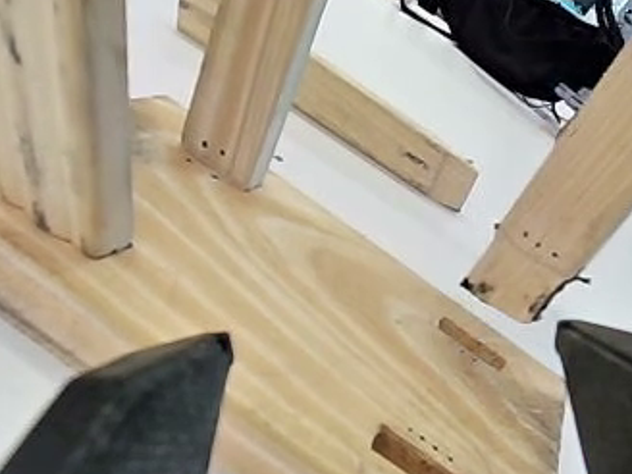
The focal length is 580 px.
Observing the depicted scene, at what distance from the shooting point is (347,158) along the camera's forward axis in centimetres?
41.9

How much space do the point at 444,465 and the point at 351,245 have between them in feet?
0.39

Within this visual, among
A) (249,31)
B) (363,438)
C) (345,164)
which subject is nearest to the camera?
(363,438)

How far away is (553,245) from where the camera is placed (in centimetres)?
21.9

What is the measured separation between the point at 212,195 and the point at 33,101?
0.319 feet

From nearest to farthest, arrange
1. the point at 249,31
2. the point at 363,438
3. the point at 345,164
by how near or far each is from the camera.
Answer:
1. the point at 363,438
2. the point at 249,31
3. the point at 345,164

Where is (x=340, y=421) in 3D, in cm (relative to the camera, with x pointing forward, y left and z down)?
(17.6, -0.8, 5.7)

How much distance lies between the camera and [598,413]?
0.08 metres

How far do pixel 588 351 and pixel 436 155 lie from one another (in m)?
0.36

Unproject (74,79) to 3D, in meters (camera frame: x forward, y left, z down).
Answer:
(0.152, 0.057, -0.037)

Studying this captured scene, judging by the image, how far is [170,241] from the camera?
212 mm

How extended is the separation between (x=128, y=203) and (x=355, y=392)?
94 millimetres

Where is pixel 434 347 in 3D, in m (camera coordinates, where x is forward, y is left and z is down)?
(0.237, -0.050, 0.046)

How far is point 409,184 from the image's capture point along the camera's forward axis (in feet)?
1.44

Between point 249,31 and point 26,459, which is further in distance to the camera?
point 249,31

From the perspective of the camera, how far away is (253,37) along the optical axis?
24.3 centimetres

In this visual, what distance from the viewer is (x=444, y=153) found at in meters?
0.42

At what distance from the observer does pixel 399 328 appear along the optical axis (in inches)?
9.27

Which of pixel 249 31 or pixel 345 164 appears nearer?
pixel 249 31

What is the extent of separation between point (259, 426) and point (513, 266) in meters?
0.12

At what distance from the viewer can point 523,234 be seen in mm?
225

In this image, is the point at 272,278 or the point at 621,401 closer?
the point at 621,401
